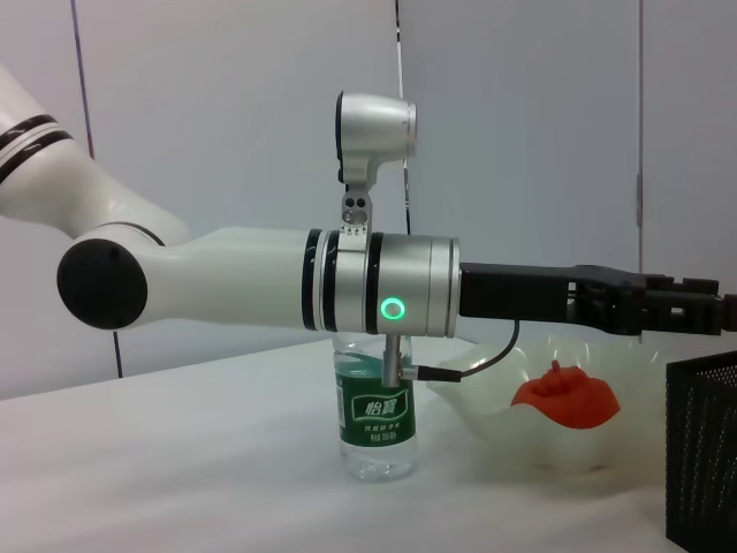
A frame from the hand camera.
how much farther is the spot at pixel (415, 203) compared to the spot at pixel (159, 453)
[a] 18.4 centimetres
[b] 9.2 centimetres
[c] 36.8 centimetres
[d] 4.6 centimetres
=> [c]
Along the viewing direction, how far away is the bottle @ (378, 421)?
[a] 220.6 centimetres
[b] 458.3 centimetres
[c] 51.1 centimetres
[d] 106.2 centimetres
=> [c]
Measure how far the bottle @ (378, 421) and the spot at pixel (4, 164) are from each other.
[a] 49.1 centimetres
[b] 29.4 centimetres
=> [b]
Tell me how far into the scene the spot at pixel (4, 164) sits, measured from the camera.
[a] 65.3 centimetres
[b] 106.5 centimetres
[c] 40.0 centimetres
=> [c]
The spot at pixel (119, 158) — depth?
[a] 56.5 centimetres
[b] 26.4 centimetres
[c] 38.6 centimetres
[d] 82.7 centimetres
=> [d]
The spot at pixel (618, 73) — depth?
[a] 63.8 centimetres
[b] 103.5 centimetres
=> [a]
Report the point-to-point distance between the spot at pixel (616, 468) and the spot at pixel (371, 463).
[a] 4.5 centimetres
[b] 9.1 centimetres
[c] 18.2 centimetres
[d] 36.4 centimetres
=> [c]
Compute the norm of the vector from the spot at pixel (119, 158) to the spot at pixel (159, 453).
[a] 38.6 centimetres
[b] 68.4 centimetres
=> [a]
